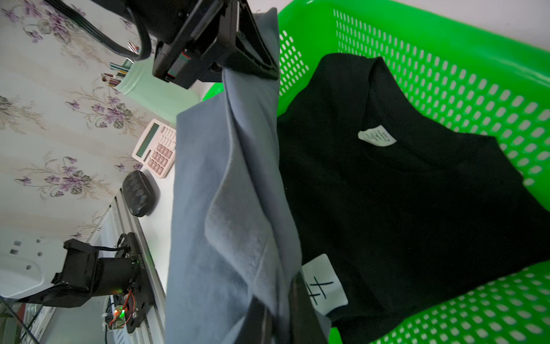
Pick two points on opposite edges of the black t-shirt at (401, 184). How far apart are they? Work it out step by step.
Physical size ≈ 27.3 cm
Edge pixels: (341, 53), (453, 296)
Apparent size = √((453 − 341)² + (296 − 53)²) = 268 px
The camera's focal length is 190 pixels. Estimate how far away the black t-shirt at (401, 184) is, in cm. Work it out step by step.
Depth = focal length × physical size / apparent size = 190 × 27.3 / 268 = 19.4 cm
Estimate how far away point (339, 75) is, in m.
0.265
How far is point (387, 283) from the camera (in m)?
0.171
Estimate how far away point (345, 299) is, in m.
0.180
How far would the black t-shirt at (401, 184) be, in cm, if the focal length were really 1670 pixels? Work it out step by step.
Depth = focal length × physical size / apparent size = 1670 × 27.3 / 268 = 170.1 cm
